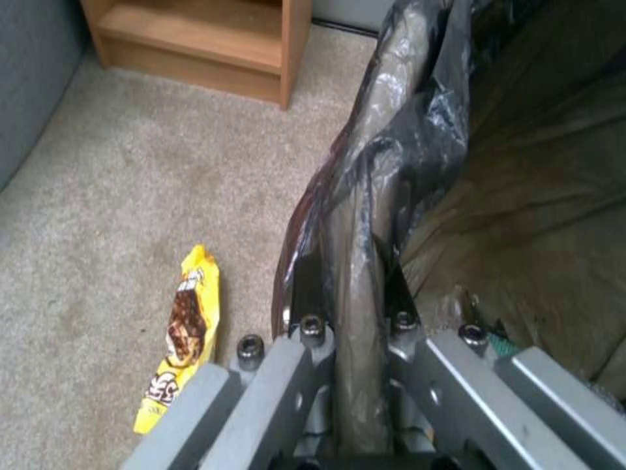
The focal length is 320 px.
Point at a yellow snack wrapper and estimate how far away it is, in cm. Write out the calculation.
Location: (194, 318)
Opposite edges: (165, 338), (213, 352)
Apparent size = sqrt((213 - 165)**2 + (352 - 338)**2) = 50 px
Real size ~ 5.5 cm
Depth = focal length * real size / apparent size = 320 * 5.5 / 50 = 35.2 cm
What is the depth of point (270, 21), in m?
0.687
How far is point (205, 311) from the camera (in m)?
0.388
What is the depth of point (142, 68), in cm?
65.7
